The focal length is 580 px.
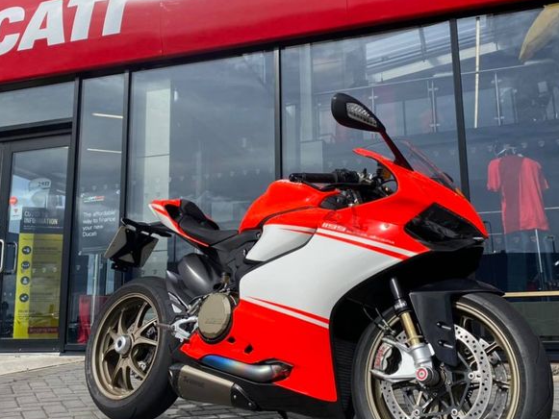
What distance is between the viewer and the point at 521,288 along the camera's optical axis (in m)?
5.62

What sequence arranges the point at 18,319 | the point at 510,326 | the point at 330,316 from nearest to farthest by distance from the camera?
the point at 510,326 → the point at 330,316 → the point at 18,319

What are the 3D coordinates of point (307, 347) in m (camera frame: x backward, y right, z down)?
(-2.53, 0.12, 0.61)

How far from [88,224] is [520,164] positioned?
4925 millimetres

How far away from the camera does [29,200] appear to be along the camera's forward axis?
7.40m

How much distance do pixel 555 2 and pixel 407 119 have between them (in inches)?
73.6

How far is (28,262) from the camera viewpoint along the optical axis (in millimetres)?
7202

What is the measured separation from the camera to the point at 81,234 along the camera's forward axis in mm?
6951

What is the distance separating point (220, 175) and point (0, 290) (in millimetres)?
3182

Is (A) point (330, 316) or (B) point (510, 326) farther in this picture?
(A) point (330, 316)

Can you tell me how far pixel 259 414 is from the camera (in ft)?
11.8

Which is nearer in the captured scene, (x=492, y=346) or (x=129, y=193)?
(x=492, y=346)

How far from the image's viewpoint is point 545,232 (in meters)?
5.72

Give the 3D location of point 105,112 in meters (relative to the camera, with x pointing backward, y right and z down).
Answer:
(-7.18, -2.17, -1.20)

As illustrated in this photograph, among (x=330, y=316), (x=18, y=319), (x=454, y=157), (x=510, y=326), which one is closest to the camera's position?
(x=510, y=326)

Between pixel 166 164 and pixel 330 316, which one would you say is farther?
pixel 166 164

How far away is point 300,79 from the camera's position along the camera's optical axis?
6627mm

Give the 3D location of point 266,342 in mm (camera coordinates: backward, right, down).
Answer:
(-2665, -58, 616)

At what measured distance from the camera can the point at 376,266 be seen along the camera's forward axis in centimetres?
237

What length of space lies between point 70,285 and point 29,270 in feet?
2.49

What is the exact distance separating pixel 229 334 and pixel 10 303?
5.34 meters

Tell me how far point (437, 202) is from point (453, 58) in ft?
14.1

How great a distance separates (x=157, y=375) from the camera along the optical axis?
3.24 metres
